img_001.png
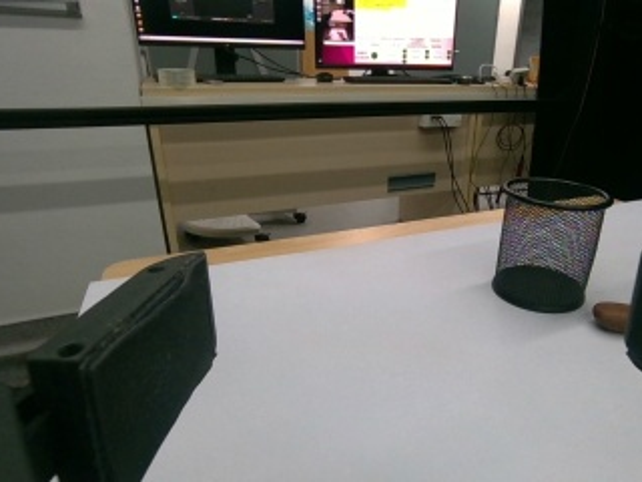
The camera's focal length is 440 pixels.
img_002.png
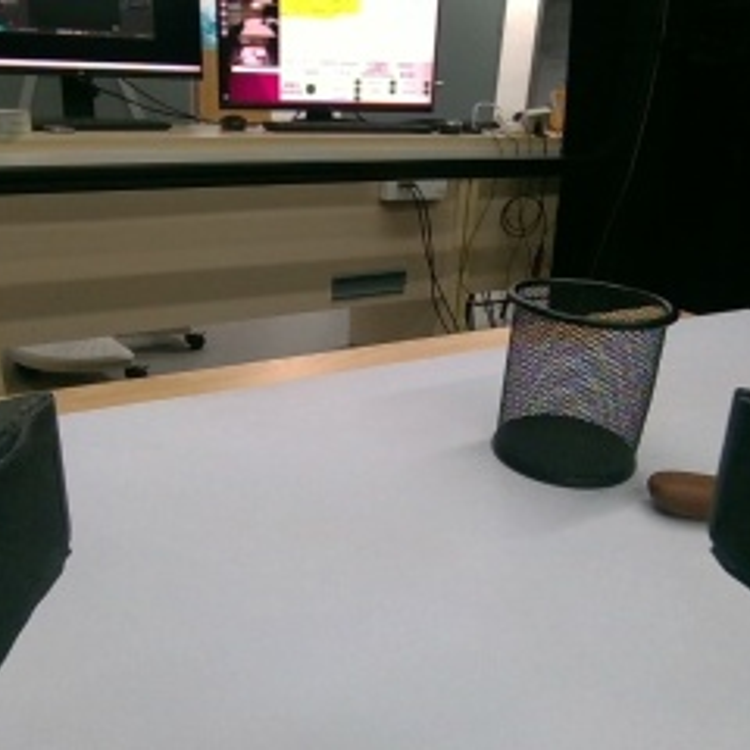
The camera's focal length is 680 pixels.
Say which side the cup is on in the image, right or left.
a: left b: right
b
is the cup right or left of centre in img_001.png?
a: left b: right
b
